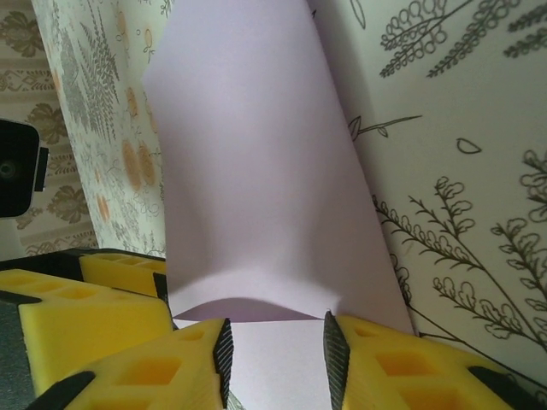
I want to know how far the surface at (332, 275) is from the camera. Answer in meters. Roughly is fine.
0.09 m
which one is more distant the surface at (444, 153) or the surface at (220, 290)
the surface at (220, 290)
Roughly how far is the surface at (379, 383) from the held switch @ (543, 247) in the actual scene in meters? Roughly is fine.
not in frame
